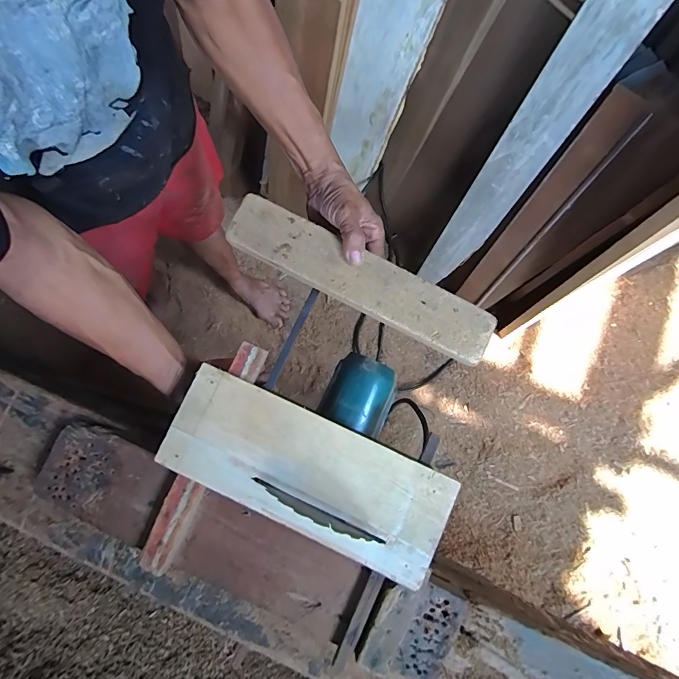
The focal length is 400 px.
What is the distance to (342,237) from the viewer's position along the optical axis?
0.450 metres

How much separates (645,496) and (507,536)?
0.461 metres

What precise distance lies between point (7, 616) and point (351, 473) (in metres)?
0.801

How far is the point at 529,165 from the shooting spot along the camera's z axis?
0.795m

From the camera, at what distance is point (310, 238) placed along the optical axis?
459mm

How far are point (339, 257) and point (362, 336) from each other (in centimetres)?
79.2

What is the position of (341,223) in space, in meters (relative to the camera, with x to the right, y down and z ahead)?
(0.002, -0.131, 0.449)

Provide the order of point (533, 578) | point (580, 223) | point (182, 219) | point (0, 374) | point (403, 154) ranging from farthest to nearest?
1. point (533, 578)
2. point (403, 154)
3. point (580, 223)
4. point (182, 219)
5. point (0, 374)

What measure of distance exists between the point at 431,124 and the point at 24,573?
4.204ft

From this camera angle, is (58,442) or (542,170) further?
(542,170)

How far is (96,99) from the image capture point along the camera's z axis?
335 mm

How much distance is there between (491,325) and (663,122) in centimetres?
53.2

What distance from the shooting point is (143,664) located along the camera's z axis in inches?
28.39

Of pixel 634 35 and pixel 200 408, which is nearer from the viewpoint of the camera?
pixel 200 408

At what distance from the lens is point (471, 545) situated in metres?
1.150

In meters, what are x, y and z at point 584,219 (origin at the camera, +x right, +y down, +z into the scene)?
(0.518, -0.253, 0.838)

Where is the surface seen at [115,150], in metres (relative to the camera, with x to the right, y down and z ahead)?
(-0.274, -0.231, 0.486)

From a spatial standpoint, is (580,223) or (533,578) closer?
(580,223)

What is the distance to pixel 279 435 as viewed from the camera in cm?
47.6

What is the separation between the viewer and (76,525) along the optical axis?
519 millimetres

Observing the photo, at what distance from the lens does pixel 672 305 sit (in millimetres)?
1312

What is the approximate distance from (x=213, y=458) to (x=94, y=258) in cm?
25.9

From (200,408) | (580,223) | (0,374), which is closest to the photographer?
(200,408)
